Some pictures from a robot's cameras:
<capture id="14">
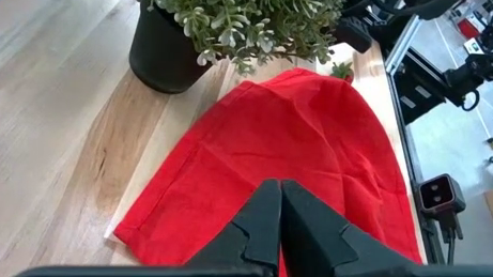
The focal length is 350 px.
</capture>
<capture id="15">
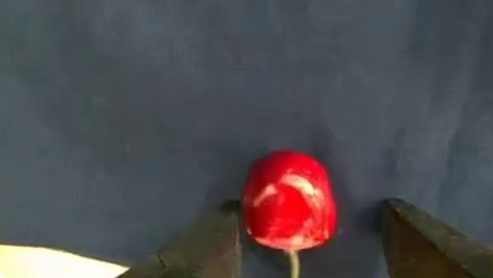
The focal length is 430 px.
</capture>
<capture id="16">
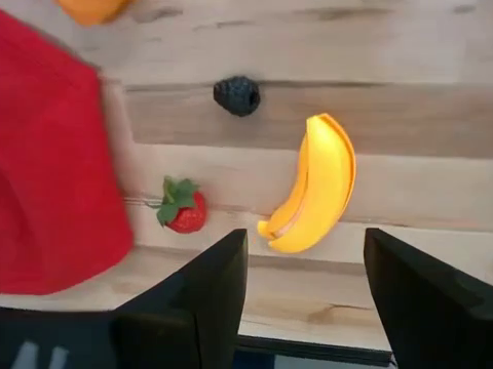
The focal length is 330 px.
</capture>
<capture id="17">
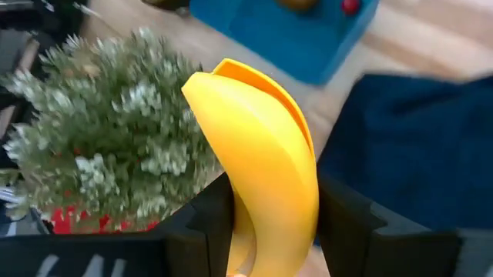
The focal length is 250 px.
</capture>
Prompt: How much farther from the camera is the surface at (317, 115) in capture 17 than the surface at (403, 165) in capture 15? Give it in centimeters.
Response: 19.2

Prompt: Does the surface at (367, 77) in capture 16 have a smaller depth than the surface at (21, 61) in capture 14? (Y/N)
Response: Y

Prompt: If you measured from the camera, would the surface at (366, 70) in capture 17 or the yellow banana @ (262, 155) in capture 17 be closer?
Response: yellow banana @ (262, 155) in capture 17

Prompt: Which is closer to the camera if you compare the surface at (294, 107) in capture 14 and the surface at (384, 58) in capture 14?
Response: surface at (294, 107) in capture 14

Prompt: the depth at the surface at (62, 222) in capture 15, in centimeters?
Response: 12.5

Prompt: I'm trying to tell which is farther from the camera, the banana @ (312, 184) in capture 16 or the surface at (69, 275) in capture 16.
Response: surface at (69, 275) in capture 16

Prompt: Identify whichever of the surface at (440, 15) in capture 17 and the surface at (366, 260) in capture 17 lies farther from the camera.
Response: surface at (440, 15) in capture 17

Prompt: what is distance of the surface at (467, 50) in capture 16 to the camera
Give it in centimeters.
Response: 16.7

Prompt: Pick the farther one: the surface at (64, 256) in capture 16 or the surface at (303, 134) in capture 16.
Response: surface at (64, 256) in capture 16

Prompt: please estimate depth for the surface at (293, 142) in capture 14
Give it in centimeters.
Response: 36.7

